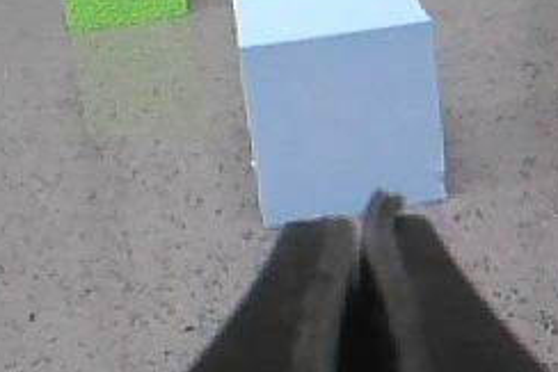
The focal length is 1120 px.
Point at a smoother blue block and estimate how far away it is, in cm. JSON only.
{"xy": [339, 71], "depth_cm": 33.9}
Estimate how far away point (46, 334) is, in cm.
30.9
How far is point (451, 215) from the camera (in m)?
0.35
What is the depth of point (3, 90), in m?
0.50
